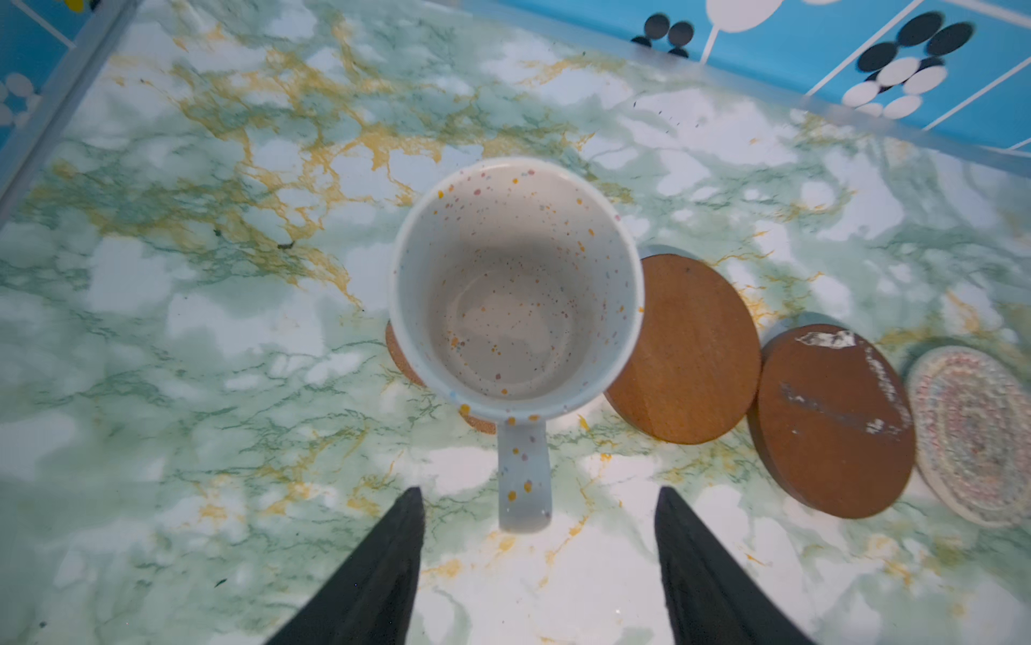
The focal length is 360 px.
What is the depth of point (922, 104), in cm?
32.1
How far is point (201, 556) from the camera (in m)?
0.177
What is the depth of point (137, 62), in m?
0.233
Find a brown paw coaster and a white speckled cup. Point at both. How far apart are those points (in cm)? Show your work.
Brown paw coaster: pixel (832, 417), depth ~ 22.5 cm
White speckled cup: pixel (545, 357), depth ~ 21.3 cm
Gap across the image ~ 18.2 cm
Depth gap = 22.5 - 21.3 = 1.2 cm
Total distance = sqrt(gap across the image**2 + depth gap**2) = sqrt(18.2**2 + 1.2**2) = 18.2 cm
